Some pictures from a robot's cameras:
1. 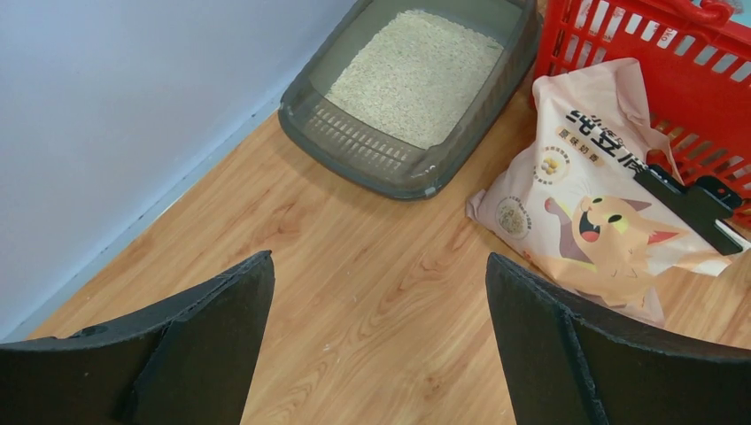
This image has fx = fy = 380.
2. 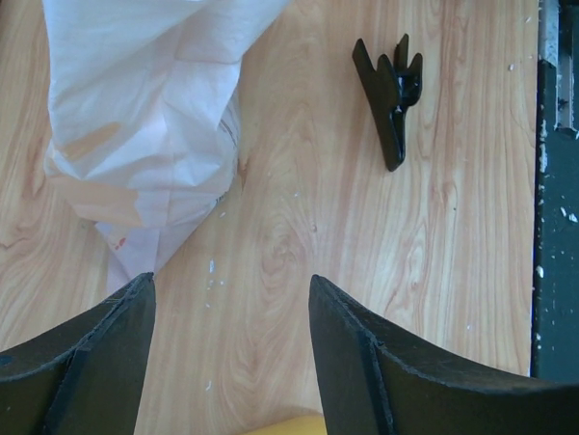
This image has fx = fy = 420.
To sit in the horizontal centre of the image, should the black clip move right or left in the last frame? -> left
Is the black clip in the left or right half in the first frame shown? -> right
